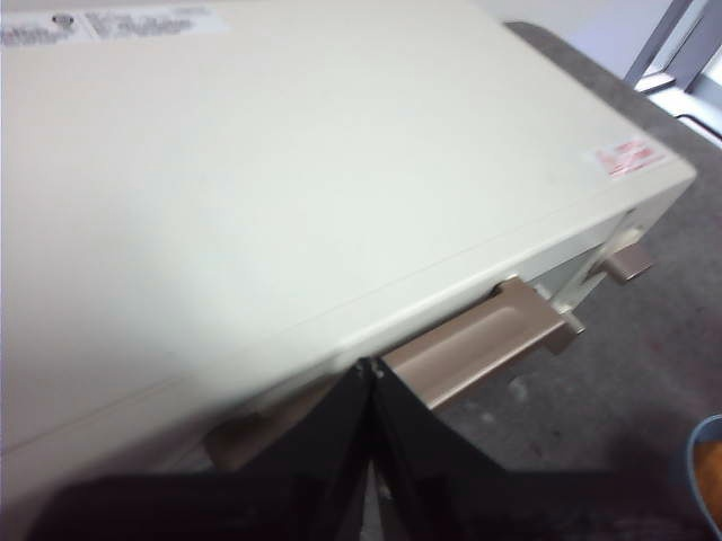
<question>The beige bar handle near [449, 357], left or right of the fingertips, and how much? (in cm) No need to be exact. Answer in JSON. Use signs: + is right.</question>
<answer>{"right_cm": 3}</answer>
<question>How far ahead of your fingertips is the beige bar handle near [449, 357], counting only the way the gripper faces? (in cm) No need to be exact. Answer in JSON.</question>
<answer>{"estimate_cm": 5}</answer>
